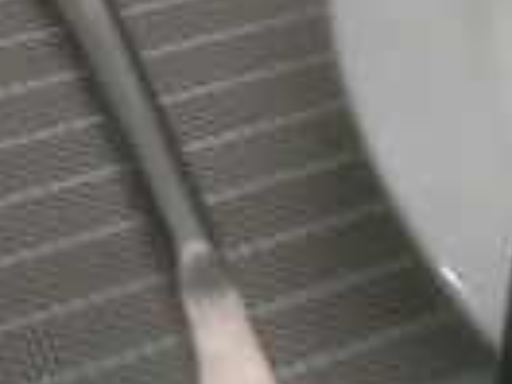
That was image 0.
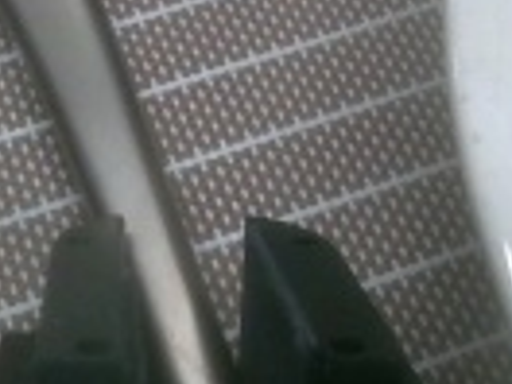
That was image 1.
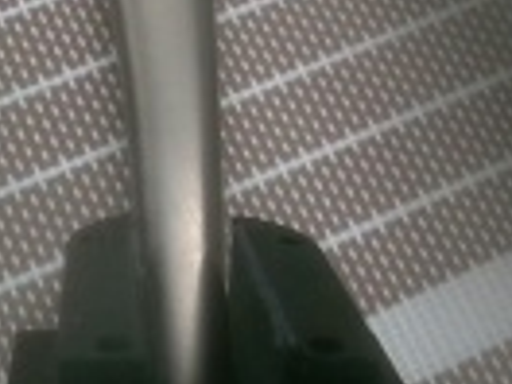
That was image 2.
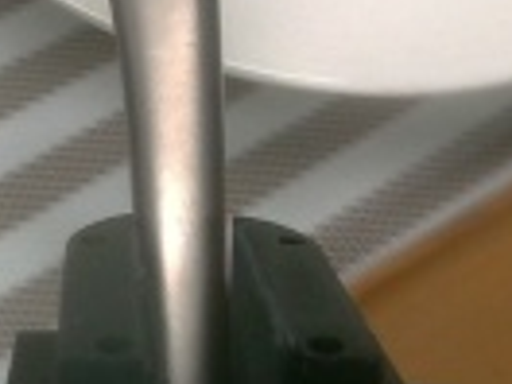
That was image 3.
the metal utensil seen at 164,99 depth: 9.8 centimeters
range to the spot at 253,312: 8.6 centimeters
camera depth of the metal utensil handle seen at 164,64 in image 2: 10.8 centimeters
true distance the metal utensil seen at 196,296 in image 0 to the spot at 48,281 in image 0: 2.8 centimeters
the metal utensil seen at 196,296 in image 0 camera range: 15.9 centimeters
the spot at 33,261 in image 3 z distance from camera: 16.9 centimeters
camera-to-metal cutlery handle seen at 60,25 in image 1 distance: 12.0 centimeters
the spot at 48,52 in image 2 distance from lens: 12.2 centimeters
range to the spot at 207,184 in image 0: 17.2 centimeters
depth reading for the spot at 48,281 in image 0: 15.5 centimeters
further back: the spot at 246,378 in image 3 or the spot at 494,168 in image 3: the spot at 494,168 in image 3
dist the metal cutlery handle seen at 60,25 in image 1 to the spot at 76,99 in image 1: 1.2 centimeters
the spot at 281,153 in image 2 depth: 12.7 centimeters
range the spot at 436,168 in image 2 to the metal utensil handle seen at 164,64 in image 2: 4.7 centimeters
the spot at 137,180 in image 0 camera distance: 16.9 centimeters
